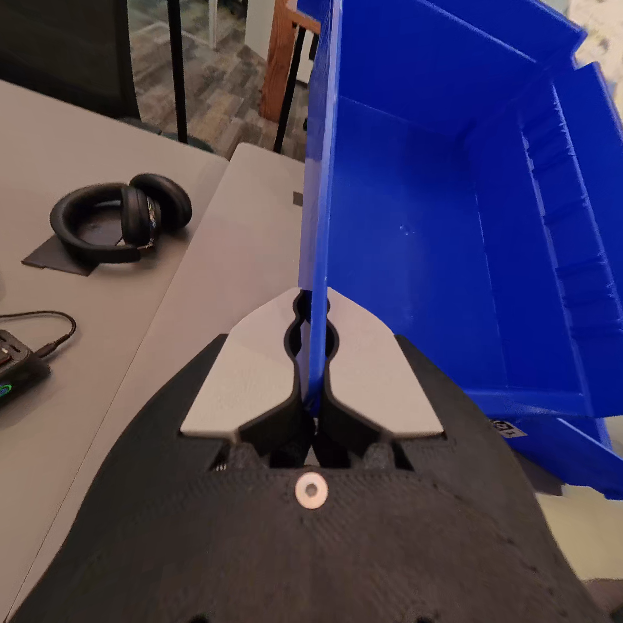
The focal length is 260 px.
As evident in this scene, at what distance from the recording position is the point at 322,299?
9.9 cm

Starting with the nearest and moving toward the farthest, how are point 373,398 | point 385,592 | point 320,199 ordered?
point 385,592, point 373,398, point 320,199

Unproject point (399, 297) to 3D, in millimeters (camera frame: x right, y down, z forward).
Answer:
(71, -11, 212)

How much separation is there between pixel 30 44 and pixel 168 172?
23.92 inches

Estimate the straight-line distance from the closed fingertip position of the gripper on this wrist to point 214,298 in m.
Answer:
0.244

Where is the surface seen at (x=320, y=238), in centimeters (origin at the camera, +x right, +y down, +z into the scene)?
(0.4, -2.9, 10.4)

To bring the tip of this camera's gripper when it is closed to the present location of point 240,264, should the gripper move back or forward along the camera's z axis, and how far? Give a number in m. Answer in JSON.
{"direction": "forward", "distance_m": 0.254}

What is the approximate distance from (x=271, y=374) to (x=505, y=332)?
0.759 feet

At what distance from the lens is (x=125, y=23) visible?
2.149ft

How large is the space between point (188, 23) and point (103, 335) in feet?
15.706

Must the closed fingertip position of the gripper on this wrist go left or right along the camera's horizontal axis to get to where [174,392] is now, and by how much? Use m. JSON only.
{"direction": "left", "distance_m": 0.039}

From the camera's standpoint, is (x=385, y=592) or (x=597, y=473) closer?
(x=385, y=592)

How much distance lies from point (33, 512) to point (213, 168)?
0.614m

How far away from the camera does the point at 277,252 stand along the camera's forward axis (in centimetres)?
43.5

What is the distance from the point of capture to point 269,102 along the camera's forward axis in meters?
2.305

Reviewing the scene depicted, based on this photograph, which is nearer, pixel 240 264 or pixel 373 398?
pixel 373 398

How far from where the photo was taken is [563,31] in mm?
201

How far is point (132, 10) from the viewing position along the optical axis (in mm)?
2874

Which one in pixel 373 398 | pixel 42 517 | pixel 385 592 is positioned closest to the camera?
pixel 385 592

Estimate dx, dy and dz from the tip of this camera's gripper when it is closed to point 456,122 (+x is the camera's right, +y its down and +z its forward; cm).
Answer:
(14.7, -18.2, 12.4)

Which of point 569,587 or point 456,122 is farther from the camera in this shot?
point 456,122

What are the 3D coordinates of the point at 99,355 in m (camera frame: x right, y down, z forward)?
(-0.252, 0.053, 0.310)

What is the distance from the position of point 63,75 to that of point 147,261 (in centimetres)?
75.7

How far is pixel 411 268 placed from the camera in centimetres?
22.2

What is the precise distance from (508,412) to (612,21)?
623mm

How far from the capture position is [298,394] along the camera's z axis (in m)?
0.073

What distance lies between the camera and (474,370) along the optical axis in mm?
213
